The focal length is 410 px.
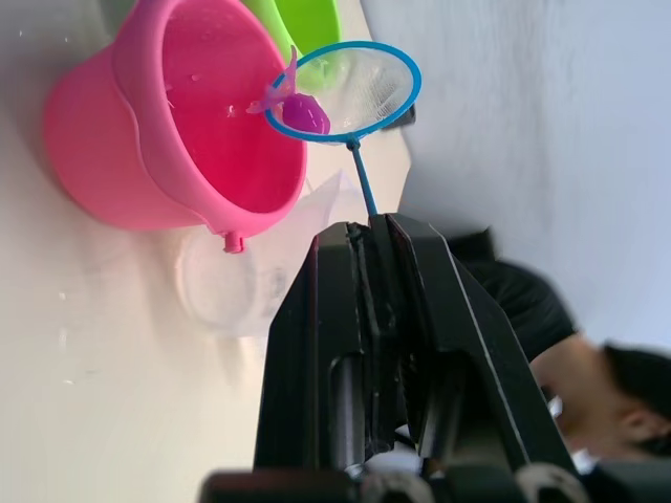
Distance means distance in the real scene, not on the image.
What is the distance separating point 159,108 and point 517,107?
2.479 feet

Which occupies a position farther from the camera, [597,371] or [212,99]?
[597,371]

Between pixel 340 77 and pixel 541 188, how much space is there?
31.15 inches

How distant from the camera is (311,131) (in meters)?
0.196

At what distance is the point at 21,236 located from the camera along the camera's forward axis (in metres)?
0.194

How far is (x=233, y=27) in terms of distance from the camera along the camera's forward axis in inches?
8.30

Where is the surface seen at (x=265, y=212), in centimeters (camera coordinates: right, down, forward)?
(-3.7, -1.9, 22.1)

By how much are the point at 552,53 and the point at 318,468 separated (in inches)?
30.74

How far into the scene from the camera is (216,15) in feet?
0.659

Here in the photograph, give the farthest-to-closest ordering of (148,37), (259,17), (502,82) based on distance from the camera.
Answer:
1. (502,82)
2. (259,17)
3. (148,37)

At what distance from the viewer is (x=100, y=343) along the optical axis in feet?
0.744

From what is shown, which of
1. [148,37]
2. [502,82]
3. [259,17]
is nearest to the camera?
[148,37]

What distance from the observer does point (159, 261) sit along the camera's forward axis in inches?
10.49

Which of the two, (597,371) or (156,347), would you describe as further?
(597,371)

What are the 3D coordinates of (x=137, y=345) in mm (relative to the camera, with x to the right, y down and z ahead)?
(-120, 59, 248)

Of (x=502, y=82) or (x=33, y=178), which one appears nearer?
(x=33, y=178)

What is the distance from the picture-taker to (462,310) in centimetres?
6.3

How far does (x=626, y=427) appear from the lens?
0.805m

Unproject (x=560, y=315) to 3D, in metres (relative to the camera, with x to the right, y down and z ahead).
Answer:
(0.472, 0.141, 0.858)

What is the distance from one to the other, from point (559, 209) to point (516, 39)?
0.363m

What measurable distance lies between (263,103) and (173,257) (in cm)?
14.0

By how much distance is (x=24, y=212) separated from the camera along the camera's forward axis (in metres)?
0.195

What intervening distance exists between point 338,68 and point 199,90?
0.276 ft
